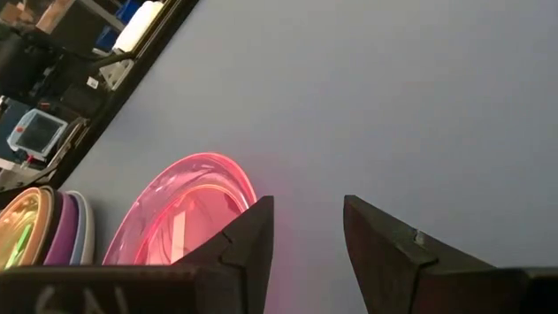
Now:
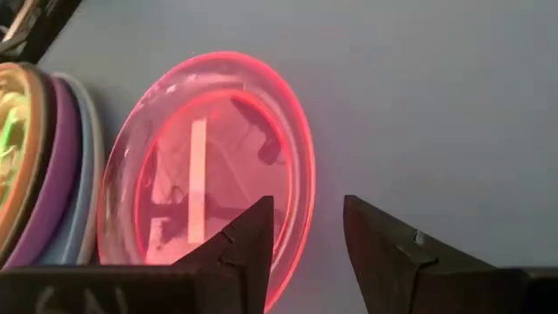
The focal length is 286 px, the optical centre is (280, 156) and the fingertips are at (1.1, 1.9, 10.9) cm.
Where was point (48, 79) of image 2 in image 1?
[60, 196]
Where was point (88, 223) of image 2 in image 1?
out of view
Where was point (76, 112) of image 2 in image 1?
[75, 220]
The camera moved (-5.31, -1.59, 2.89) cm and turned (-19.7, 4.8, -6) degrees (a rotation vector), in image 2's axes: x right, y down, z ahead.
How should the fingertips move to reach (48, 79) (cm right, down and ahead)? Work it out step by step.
Same point in image 1: (60, 196)
Lens distortion: small
With the camera's turn undone = (60, 196) rotated by (19.7, -4.8, 6) degrees = (14, 69)
Parallax in x = 14 − 48 = -34 px
Pixels from centre = 14 − 280 = -266 px
Depth = (focal length × move right − pixels from centre × move ahead) ÷ parallax = (286 × (-5.31) − (-266) × 2.89) ÷ (-34) = (-1518.66 − (-768.74)) ÷ (-34) = -749.92 ÷ (-34) = 22.1 cm
Right of the camera ≈ -18.2 cm
Down from the camera ≈ -6.1 cm
Offset = (right, down, depth) − fingertips = (-18.2, -6.1, 22.1) − (1.1, 1.9, 10.9) = (-19.3, -8.0, 11.2) cm
If I closed now, would that point be between the fingertips? no
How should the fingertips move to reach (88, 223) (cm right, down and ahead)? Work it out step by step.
Same point in image 1: out of view, so can't triangulate
Depth by eye ≈ 17.9 cm
Right of the camera ≈ -12.2 cm
Down from the camera ≈ 4.2 cm
Offset = (right, down, depth) − fingertips = (-12.2, 4.2, 17.9) − (1.1, 1.9, 10.9) = (-13.3, 2.3, 7.0) cm
If I closed now, would that point be between the fingertips? no
